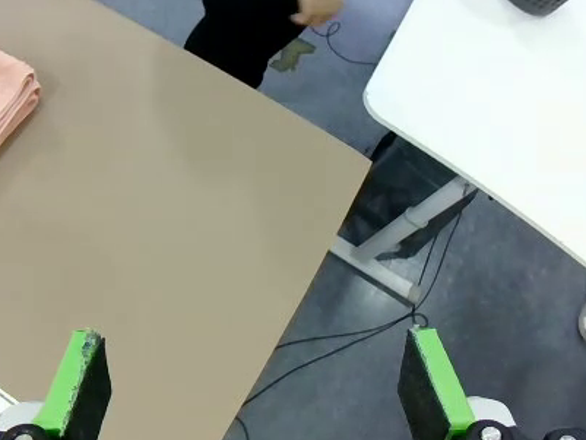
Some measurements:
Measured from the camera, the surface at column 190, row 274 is 0.73 metres away.
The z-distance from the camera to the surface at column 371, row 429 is 1.63 metres.
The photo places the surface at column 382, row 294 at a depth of 1.77 metres.
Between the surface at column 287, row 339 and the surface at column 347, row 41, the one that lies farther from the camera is the surface at column 347, row 41.
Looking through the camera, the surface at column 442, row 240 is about 1.87 metres away.
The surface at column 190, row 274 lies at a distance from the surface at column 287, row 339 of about 0.98 metres.
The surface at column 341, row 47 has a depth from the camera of 2.02 metres.
